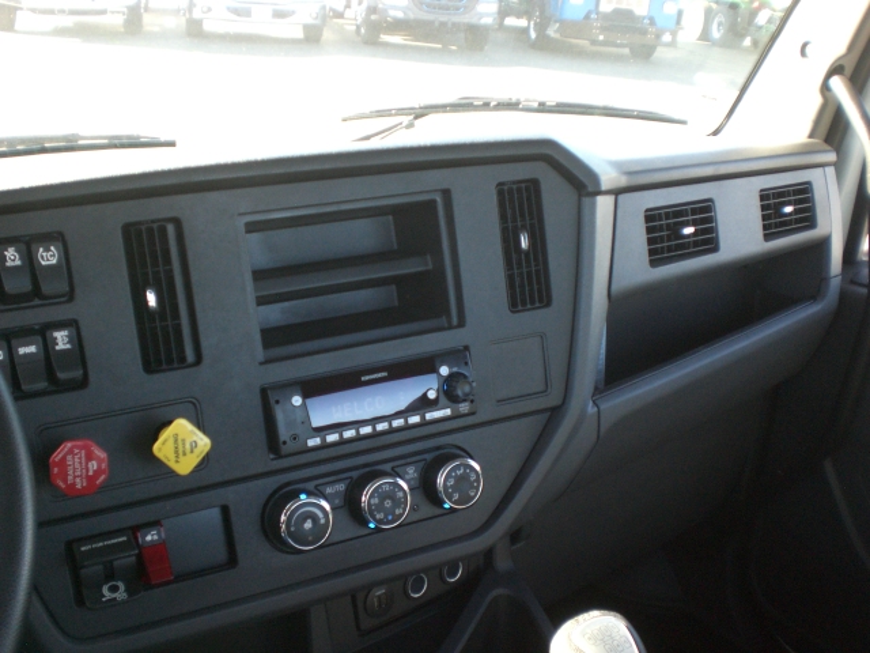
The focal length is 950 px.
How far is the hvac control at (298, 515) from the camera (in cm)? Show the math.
Edges: (263, 518), (333, 518)
True size ≈ 5.7 cm
Apparent size = 333 − 263 = 70 px
Depth = focal length × true size ÷ apparent size = 950 × 5.7 ÷ 70 = 77.4 cm
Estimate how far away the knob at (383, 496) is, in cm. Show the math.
Edges: (348, 498), (410, 498)
True size ≈ 5.3 cm
Apparent size = 410 − 348 = 62 px
Depth = focal length × true size ÷ apparent size = 950 × 5.3 ÷ 62 = 81.2 cm
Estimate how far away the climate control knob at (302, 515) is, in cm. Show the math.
Edges: (264, 519), (333, 519)
True size ≈ 5.7 cm
Apparent size = 333 − 264 = 69 px
Depth = focal length × true size ÷ apparent size = 950 × 5.7 ÷ 69 = 78.5 cm
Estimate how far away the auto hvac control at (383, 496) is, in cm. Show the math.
Edges: (348, 499), (410, 499)
True size ≈ 5.3 cm
Apparent size = 410 − 348 = 62 px
Depth = focal length × true size ÷ apparent size = 950 × 5.3 ÷ 62 = 81.2 cm
